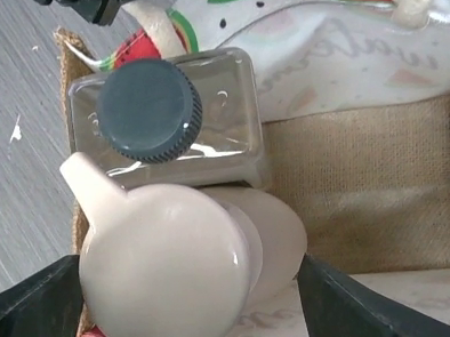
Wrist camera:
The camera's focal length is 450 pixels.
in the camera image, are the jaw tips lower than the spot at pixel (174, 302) no
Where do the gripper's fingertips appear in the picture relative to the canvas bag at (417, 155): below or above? below
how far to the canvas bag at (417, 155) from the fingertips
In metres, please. approximately 0.216 metres
